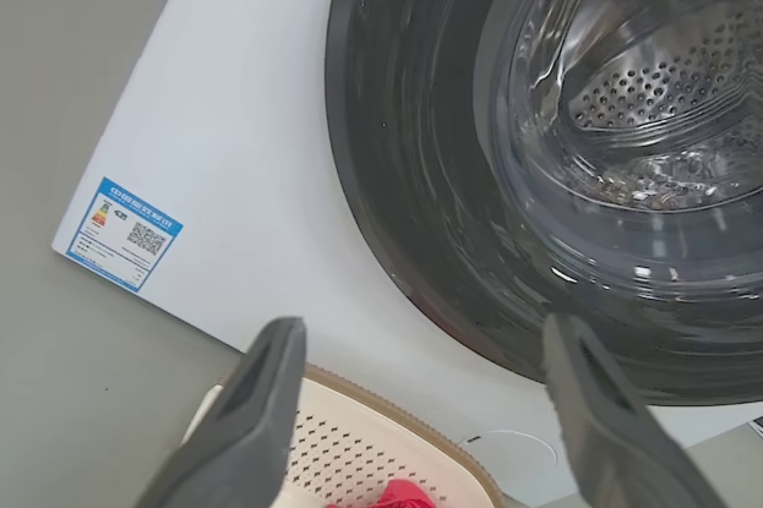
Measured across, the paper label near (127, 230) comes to 7.8 centimetres.
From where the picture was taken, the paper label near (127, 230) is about 56.5 centimetres away.
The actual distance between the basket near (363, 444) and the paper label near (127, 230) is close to 29.8 centimetres.
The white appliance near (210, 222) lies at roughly 54.5 centimetres from the camera.
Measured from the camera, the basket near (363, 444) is 56.6 centimetres away.
